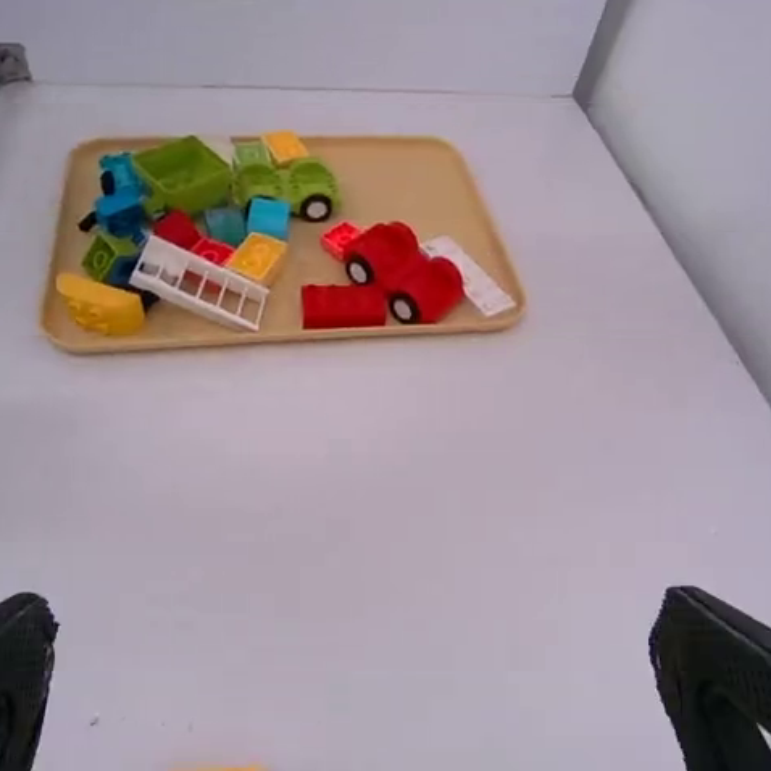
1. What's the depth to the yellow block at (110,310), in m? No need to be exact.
0.44 m
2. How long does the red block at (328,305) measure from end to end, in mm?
64 mm
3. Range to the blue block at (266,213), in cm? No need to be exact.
52 cm
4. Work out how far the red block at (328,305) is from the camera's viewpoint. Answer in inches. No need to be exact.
19 in
